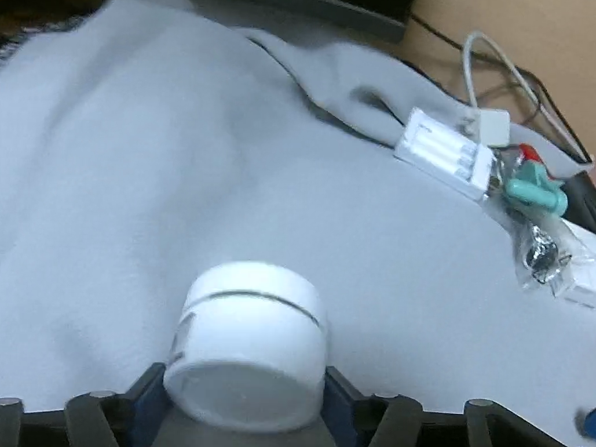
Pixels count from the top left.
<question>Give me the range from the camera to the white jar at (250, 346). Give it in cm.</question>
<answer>Maybe 11.6 cm.</answer>
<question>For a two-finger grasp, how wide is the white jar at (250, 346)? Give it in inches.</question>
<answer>1.8 in</answer>
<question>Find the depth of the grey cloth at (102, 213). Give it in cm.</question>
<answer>I'd estimate 18.0 cm.</answer>
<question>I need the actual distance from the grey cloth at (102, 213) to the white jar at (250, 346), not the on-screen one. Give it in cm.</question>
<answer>The distance is about 10.0 cm.</answer>
